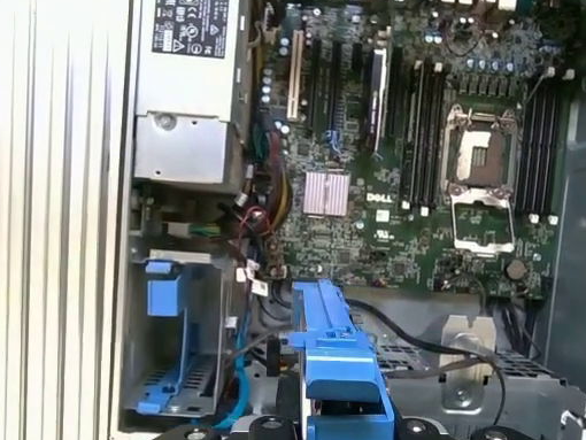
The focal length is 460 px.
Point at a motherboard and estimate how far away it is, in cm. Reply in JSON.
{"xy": [421, 115], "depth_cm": 46.7}
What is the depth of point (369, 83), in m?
0.408
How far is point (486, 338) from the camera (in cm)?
40.4
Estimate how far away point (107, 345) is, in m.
0.326
